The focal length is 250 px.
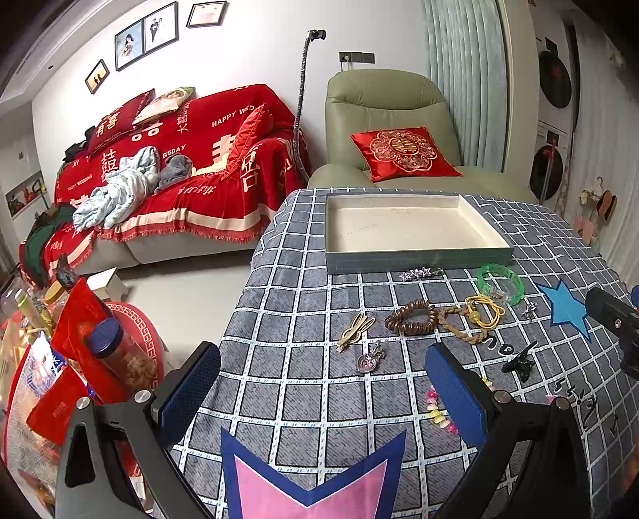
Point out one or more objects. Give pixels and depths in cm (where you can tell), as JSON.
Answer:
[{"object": "jar", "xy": [116, 359]}, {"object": "gold hair clip", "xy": [354, 327], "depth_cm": 25.1}, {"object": "red sofa", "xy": [179, 197], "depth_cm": 96.9}, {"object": "silver star clip", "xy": [417, 274], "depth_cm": 30.3}, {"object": "heart pendant", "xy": [370, 357], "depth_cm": 22.1}, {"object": "brown bead bracelet", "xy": [410, 317]}]

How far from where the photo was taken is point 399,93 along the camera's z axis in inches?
41.97

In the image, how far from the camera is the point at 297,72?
1.289 meters

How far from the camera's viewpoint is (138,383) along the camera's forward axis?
0.378m

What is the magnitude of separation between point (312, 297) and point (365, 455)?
0.628ft

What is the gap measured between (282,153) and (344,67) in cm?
109.2

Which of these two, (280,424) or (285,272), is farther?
(285,272)

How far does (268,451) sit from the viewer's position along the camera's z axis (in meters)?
0.157

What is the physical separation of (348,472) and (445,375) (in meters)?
0.127

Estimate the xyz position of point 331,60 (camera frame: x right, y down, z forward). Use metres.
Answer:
(0.061, -1.481, 1.245)

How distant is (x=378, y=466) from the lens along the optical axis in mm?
142

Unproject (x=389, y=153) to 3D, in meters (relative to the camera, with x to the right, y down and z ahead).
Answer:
(0.286, -0.513, 0.943)

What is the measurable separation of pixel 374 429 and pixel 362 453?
0.023 metres

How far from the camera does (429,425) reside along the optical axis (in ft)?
0.531

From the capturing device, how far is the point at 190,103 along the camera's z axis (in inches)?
46.68

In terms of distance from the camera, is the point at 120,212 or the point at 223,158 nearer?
the point at 120,212

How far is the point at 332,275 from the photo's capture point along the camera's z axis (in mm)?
325
